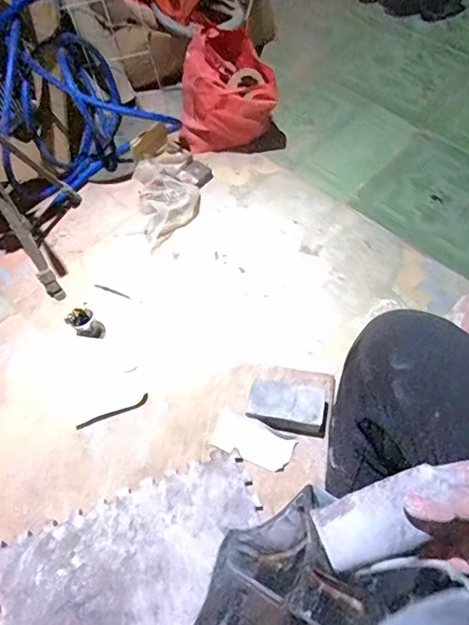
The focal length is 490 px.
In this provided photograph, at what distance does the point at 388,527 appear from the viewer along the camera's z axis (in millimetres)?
323

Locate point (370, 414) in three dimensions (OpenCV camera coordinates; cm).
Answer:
(13.1, 9.8, 46.8)

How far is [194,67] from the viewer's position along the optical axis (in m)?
1.220

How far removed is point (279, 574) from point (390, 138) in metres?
1.281

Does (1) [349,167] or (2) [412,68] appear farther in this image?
(2) [412,68]

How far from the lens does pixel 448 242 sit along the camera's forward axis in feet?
4.135

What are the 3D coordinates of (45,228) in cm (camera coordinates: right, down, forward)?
(-49.9, -22.1, 128.8)

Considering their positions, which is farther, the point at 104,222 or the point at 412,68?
the point at 412,68

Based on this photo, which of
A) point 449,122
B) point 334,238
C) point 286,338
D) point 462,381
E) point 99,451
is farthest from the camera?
point 449,122

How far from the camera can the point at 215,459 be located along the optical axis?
59.4 centimetres

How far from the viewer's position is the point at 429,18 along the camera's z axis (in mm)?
1656

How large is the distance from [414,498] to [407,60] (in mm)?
1667

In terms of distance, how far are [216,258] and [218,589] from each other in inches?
34.33

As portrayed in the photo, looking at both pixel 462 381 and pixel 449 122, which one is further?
pixel 449 122

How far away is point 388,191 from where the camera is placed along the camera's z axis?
1.325 m

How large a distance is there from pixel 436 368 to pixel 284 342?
69.2cm

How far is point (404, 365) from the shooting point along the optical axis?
0.435 m

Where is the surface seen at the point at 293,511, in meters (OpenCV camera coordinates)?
(0.054, 0.184, 0.450)

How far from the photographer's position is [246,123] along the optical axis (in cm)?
129.0

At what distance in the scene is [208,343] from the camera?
3.628 feet

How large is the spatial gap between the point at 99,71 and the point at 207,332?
84.9 cm

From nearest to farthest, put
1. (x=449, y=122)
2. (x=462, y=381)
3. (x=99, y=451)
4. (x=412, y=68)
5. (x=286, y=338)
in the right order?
(x=462, y=381)
(x=99, y=451)
(x=286, y=338)
(x=449, y=122)
(x=412, y=68)

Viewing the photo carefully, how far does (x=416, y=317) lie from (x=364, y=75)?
1439mm
